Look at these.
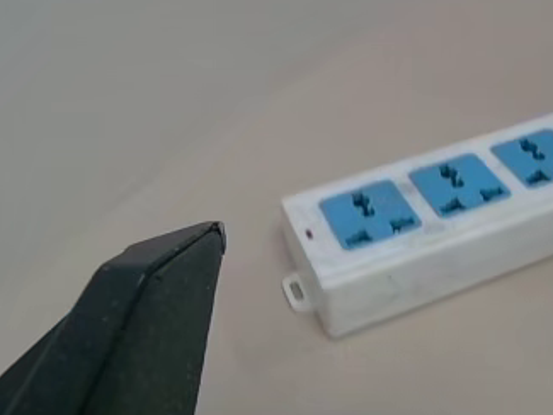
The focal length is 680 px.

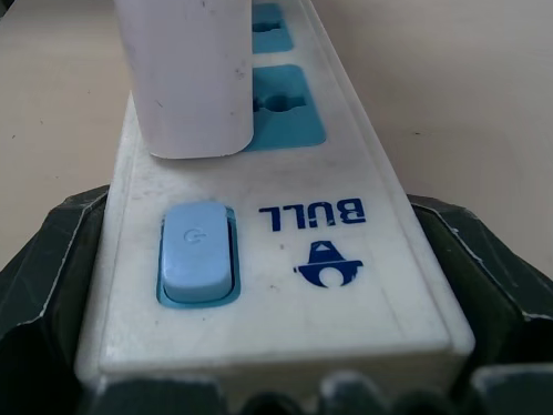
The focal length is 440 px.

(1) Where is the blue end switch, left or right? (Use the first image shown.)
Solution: right
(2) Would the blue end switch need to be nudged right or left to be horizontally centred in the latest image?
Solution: right
